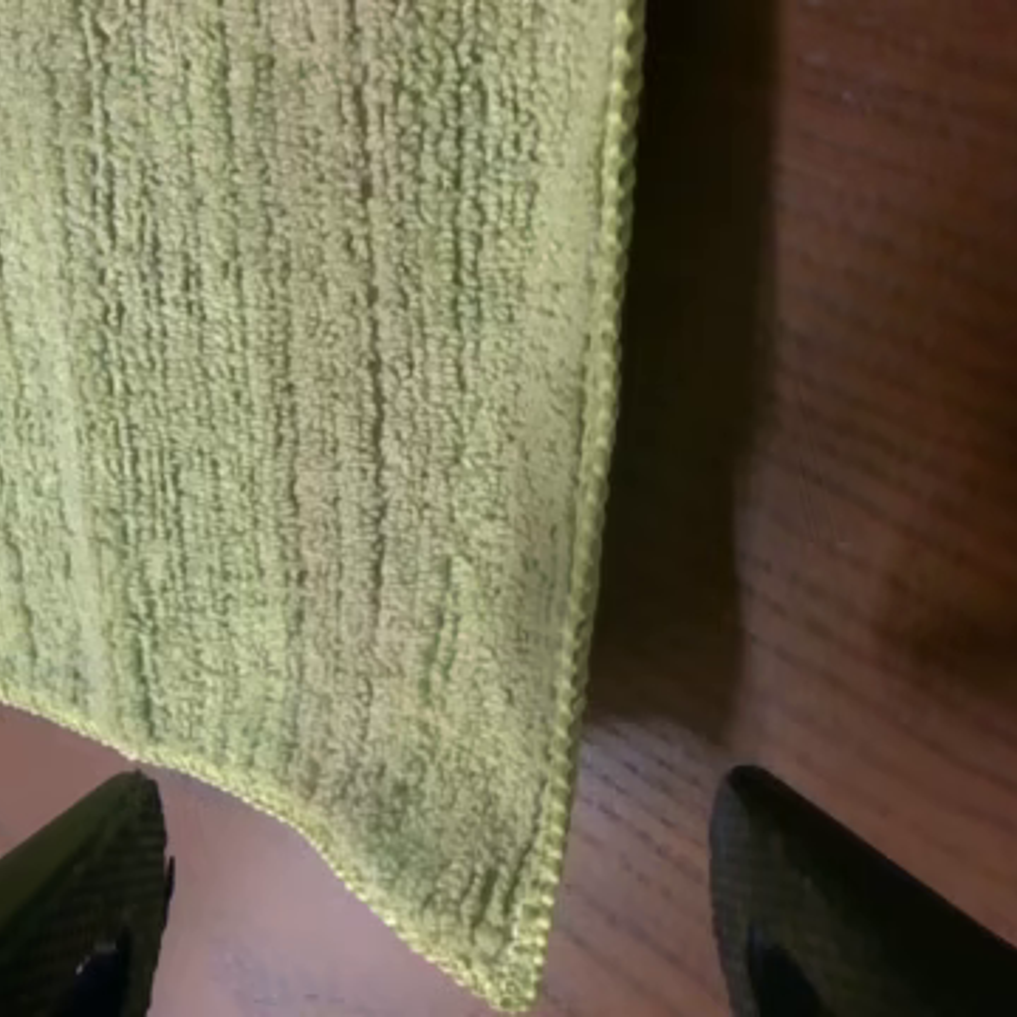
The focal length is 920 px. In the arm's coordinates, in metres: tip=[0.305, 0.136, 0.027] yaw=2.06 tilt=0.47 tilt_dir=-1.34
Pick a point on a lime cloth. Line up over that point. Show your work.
Lime cloth: pixel (74, 309)
Where the gripper would land: (513, 725)
Error right in the picture ≈ -0.082 m
Error up in the picture ≈ 0.047 m
Picture right, in the arm's axes = (cos(yaw), sin(yaw)) = (cos(2.06), sin(2.06)) = (-0.470, 0.883)
Picture up, in the arm's axes = (-sin(yaw), cos(yaw)) = (-0.883, -0.470)
Move = error right × picture right + error up × picture up = -0.082 × (-0.470, 0.883) + 0.047 × (-0.883, -0.470) = (-0.003, -0.094) m
Goal = tip + move = (0.305, 0.136) + (-0.003, -0.094) = (0.302, 0.042) m
Length of the move = √((-0.003)² + (-0.094)²) = 0.094 m
Lined up before the move (within 0.02 m)? 0.094 ≥ 0.02, so no
